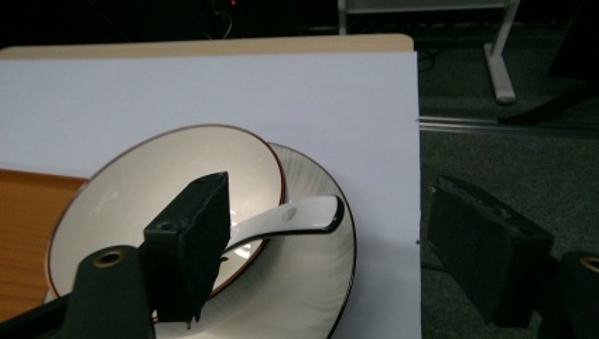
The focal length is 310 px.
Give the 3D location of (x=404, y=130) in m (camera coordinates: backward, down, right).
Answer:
(-0.273, -0.034, 0.094)

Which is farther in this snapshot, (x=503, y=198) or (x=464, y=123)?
(x=464, y=123)

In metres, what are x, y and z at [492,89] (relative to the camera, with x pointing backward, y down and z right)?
(-1.419, -0.371, 0.899)

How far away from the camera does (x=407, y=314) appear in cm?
17.1

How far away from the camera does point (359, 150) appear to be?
263mm

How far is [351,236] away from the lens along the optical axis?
0.618ft

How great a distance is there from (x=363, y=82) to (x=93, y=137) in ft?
0.975

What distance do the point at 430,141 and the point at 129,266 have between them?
1.329 meters

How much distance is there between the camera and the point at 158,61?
0.438 meters

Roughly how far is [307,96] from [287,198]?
0.198 metres

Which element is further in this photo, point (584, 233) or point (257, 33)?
point (257, 33)

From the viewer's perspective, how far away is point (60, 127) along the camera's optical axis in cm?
35.2

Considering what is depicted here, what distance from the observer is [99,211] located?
6.61 inches

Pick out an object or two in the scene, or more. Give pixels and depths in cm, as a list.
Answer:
- white spoon (297, 215): 11.8 cm
- white bowl (141, 191): 18.6 cm
- white plate (311, 281): 17.6 cm

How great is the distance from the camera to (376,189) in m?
0.232

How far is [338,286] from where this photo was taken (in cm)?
16.8

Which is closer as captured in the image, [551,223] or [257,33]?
[551,223]

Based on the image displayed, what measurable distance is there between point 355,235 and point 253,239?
8.3 centimetres
